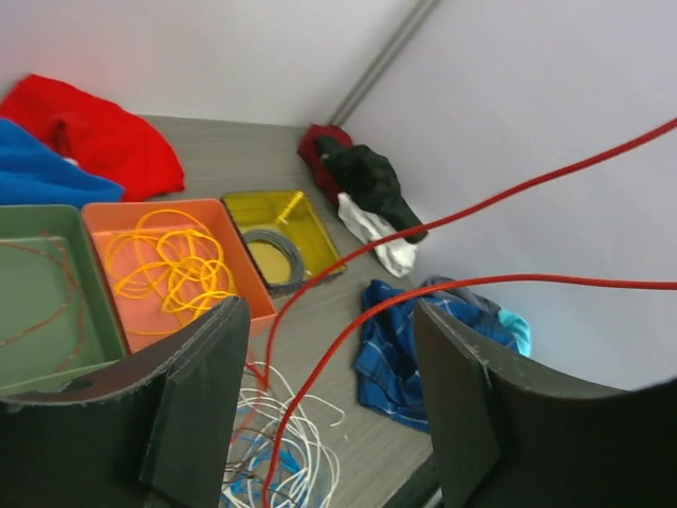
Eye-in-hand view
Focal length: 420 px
How much reach is still needed along the approach axis to get level with the green tray @ x=34, y=290?
1) 177mm 2) 90mm
1
Which way is the green tray @ x=34, y=290 from the fingertips, left or right, and how far?
1) right: 326mm 2) left: 326mm
2
